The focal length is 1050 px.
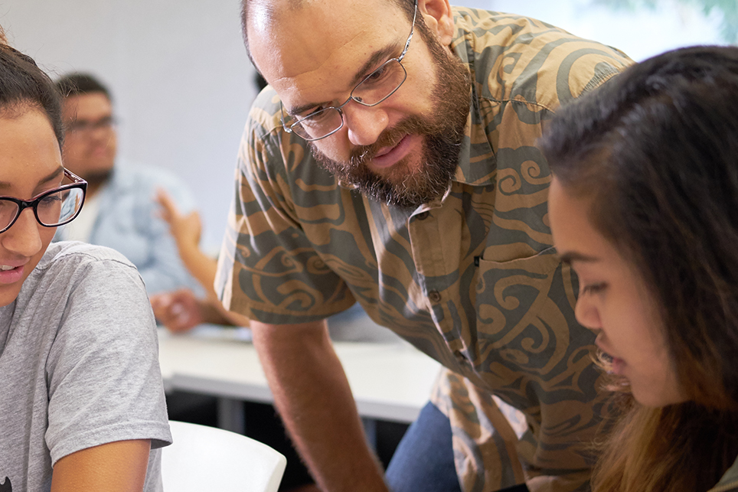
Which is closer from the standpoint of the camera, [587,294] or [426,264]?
[587,294]

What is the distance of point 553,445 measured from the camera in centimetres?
143

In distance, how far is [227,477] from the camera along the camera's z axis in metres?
1.33

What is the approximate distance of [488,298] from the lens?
4.43ft

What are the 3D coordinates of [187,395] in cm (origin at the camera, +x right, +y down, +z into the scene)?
(-53, 44, 303)

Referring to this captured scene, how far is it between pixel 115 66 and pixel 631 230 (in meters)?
4.59

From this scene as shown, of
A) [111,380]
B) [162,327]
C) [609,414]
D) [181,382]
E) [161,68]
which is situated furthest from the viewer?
[161,68]

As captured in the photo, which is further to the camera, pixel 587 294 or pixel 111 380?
pixel 111 380

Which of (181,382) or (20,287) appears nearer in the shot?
(20,287)

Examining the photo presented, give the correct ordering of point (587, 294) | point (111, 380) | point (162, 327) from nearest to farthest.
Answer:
point (587, 294) → point (111, 380) → point (162, 327)

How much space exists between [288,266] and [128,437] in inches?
20.8

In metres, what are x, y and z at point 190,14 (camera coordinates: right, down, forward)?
(-0.90, -1.16, 5.29)

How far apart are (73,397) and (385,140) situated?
18.5 inches

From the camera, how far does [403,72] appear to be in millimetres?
1252

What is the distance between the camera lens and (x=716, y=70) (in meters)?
0.80

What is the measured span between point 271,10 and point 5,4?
3.78m

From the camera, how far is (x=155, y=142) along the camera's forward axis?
5209 mm

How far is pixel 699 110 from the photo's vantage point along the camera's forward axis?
0.79 meters

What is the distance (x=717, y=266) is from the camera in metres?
0.78

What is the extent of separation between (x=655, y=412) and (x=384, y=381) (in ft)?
5.02

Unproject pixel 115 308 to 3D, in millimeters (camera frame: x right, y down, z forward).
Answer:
(-292, 72, 1191)

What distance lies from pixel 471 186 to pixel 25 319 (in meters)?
0.57

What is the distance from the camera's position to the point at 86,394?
1.11 m
